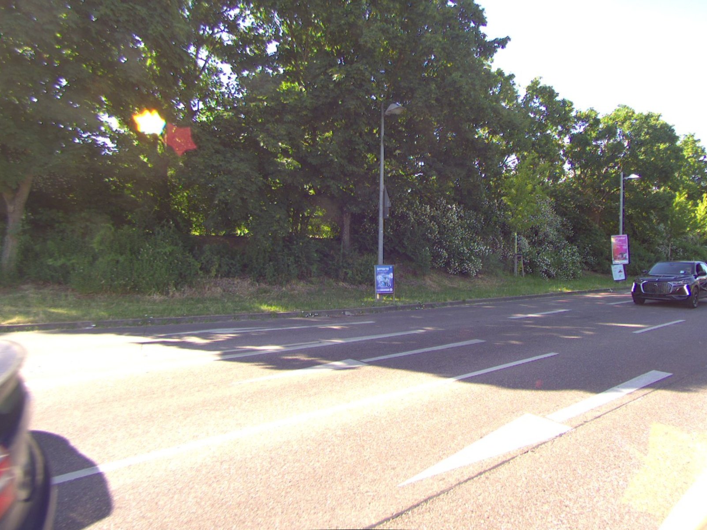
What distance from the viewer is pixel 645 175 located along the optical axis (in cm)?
2810

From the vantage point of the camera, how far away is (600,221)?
33.7 meters

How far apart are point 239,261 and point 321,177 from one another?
12.8 feet

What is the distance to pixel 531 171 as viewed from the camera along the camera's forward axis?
24918 mm

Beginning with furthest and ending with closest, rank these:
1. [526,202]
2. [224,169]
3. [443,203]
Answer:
[443,203] > [526,202] > [224,169]

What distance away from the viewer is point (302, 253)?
1588cm

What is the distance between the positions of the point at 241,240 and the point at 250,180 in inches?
202

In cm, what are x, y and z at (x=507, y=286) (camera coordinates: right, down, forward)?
(683, 93, 1942)

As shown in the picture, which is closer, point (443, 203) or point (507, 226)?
point (443, 203)

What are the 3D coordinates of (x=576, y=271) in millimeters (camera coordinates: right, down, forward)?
(12790, 346, 24864)

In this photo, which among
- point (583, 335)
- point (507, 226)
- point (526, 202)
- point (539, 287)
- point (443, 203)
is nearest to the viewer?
point (583, 335)

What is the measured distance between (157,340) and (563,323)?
8692 mm

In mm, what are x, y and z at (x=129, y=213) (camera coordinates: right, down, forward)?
(-8391, -1878, 16558)

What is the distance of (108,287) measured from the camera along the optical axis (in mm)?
12371

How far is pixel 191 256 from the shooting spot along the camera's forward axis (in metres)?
14.7

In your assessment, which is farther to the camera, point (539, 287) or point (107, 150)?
point (539, 287)

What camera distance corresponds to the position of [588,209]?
3189 centimetres

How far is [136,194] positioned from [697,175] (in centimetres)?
5762

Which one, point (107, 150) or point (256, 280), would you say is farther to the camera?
point (107, 150)

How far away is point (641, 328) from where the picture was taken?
9305mm

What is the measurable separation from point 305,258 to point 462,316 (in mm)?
6588

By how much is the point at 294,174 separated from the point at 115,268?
19.5 feet

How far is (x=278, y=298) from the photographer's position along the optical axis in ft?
45.1
